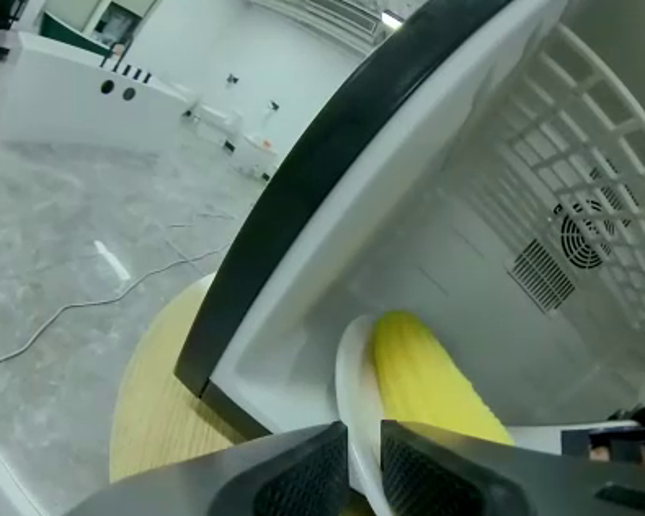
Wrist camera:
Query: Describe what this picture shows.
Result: A gripper's dark jaws reach toward a white plate beside a yellow corn cob inside a white appliance-like compartment, with a grey-floored room in the background.
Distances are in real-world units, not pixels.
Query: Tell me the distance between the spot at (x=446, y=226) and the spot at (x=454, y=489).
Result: Between the spot at (x=446, y=226) and the spot at (x=454, y=489), the distance is 25.7 centimeters.
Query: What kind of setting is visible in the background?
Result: An indoor room with a grey floor
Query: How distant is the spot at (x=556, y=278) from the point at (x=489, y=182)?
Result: The direct distance between the point at (x=489, y=182) and the spot at (x=556, y=278) works out to 14.3 centimeters.
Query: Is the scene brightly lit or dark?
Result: The scene is brightly lit.
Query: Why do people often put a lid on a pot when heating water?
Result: A lid traps heat, so the water boils sooner.
